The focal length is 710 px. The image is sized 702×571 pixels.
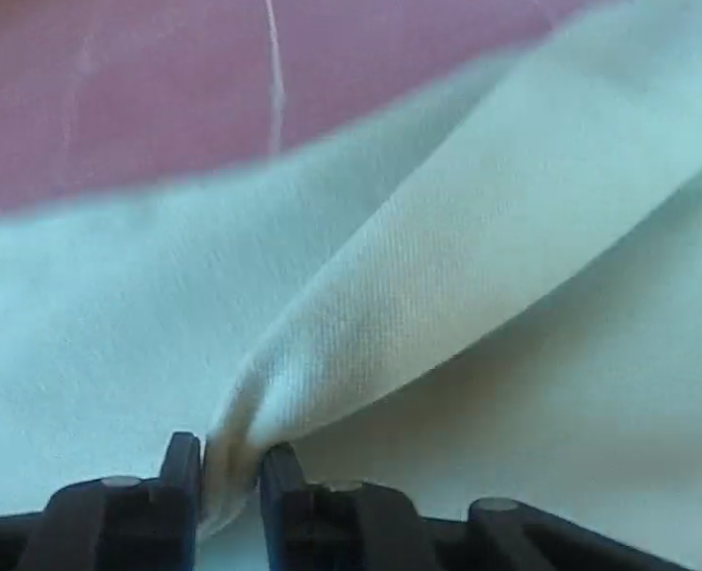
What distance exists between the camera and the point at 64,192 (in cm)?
40.1

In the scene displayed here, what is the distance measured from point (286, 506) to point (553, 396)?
107 mm

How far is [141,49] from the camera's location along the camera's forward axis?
0.499m

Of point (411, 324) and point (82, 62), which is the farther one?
point (82, 62)

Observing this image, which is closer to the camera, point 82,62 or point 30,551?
point 30,551

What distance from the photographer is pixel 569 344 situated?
195 millimetres

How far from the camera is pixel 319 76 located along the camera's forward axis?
385 mm

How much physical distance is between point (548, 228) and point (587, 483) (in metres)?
0.065

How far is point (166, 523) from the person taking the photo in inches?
3.80

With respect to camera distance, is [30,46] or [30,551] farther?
[30,46]

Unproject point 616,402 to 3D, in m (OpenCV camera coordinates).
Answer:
(0.074, 0.031, 0.187)

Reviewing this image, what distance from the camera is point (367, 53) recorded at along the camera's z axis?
1.262 ft

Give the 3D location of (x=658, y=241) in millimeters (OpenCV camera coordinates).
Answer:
(98, -14, 212)

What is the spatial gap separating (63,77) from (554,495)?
49.6 centimetres

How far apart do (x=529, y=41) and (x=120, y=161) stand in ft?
0.783

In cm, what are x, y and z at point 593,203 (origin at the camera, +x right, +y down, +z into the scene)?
(6.4, -2.1, 18.0)

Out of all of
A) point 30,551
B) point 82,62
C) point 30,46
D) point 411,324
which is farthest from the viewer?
point 30,46

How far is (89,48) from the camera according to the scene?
0.539 m

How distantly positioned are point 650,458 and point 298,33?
13.53 inches

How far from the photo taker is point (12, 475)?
0.243 meters

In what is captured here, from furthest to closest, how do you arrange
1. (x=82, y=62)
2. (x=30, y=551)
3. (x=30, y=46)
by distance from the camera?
1. (x=30, y=46)
2. (x=82, y=62)
3. (x=30, y=551)

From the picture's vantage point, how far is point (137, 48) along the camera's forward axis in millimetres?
504

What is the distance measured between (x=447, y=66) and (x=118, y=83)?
0.810 feet
